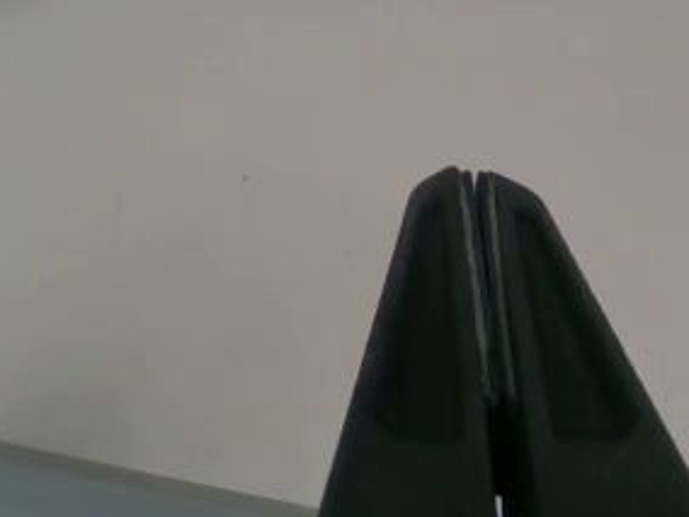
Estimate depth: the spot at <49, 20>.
50.0 cm
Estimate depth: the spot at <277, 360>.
34.5 cm
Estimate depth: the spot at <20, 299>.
37.3 cm
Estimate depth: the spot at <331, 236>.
38.2 cm
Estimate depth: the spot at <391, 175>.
40.3 cm
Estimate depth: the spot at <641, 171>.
39.7 cm
